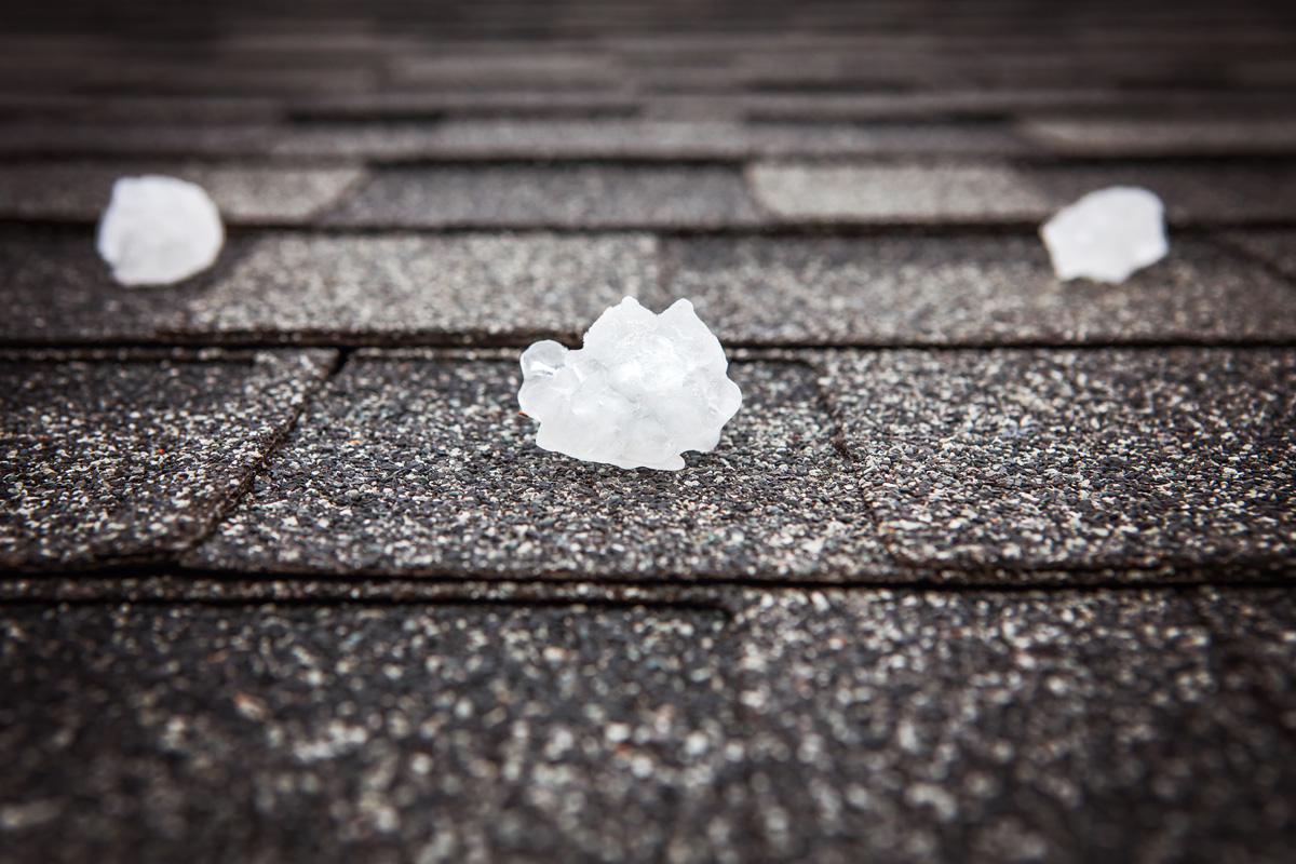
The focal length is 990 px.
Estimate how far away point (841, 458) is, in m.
0.219
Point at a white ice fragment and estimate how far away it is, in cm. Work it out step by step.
Position in the image: (631, 390)
Edge pixels: (517, 401), (732, 382)
Size in pixels = √((732 − 517)² + (401 − 382)²) = 216 px
Actual size ≈ 4.8 cm
Distance = focal length × actual size / size in pixels = 990 × 4.8 / 216 = 22.0 cm
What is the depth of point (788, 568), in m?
0.186
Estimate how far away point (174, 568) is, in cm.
18.5
